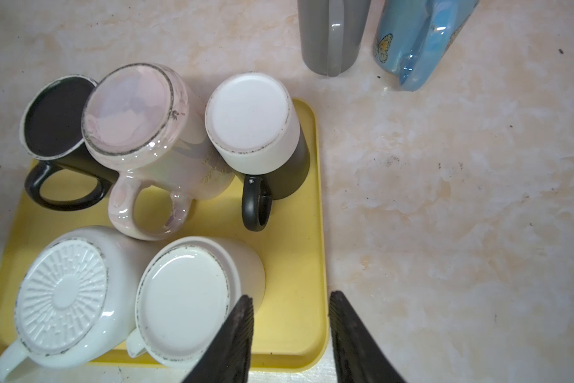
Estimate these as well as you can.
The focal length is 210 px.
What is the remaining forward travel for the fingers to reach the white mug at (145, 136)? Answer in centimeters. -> approximately 8.5 cm
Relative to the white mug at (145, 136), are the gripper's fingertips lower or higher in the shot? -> lower
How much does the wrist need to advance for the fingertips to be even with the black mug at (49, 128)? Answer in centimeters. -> approximately 12.9 cm
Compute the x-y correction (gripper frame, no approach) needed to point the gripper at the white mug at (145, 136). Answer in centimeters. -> left: 9.9 cm and up: 4.7 cm
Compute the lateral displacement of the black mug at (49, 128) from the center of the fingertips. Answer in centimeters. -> left: 21.0 cm
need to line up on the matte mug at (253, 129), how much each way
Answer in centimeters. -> left: 2.5 cm and up: 4.9 cm
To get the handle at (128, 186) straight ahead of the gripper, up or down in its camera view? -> up
